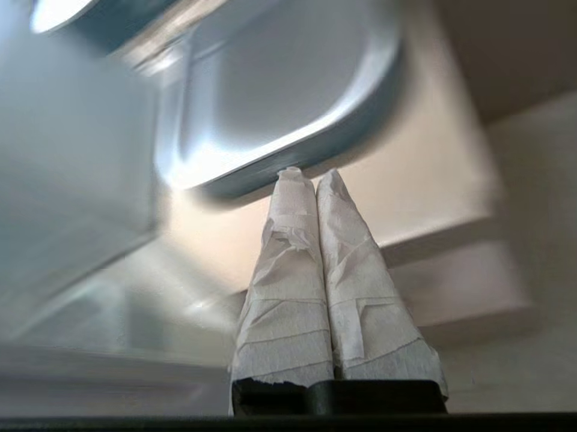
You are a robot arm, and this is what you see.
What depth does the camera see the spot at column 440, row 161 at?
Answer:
38.0 centimeters
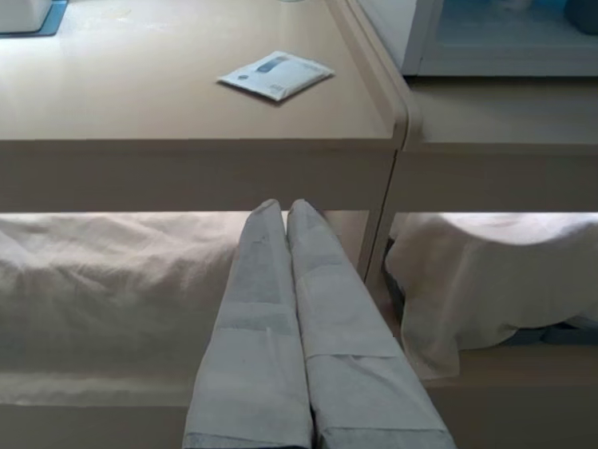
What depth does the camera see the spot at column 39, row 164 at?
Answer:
54.5 centimeters
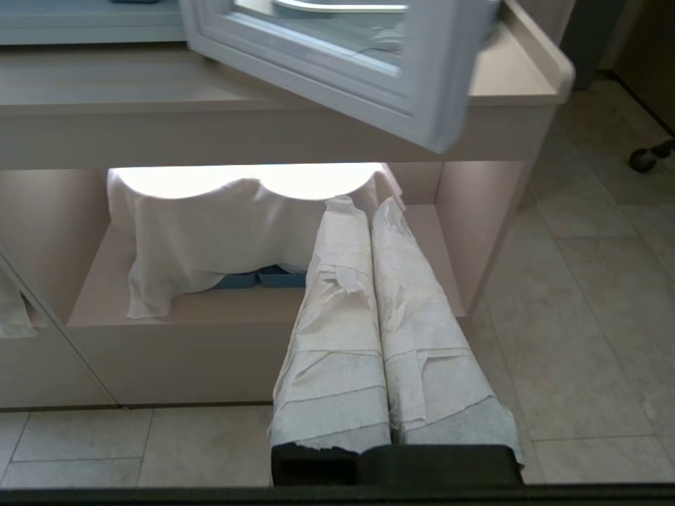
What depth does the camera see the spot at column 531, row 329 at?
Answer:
139.2 centimeters
